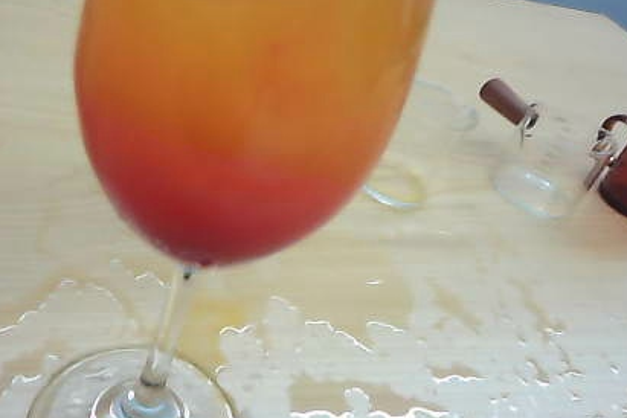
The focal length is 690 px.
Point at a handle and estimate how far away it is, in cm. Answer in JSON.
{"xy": [498, 95], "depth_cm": 49.3}
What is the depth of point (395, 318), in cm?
33.8
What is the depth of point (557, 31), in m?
0.804
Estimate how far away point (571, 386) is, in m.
0.334
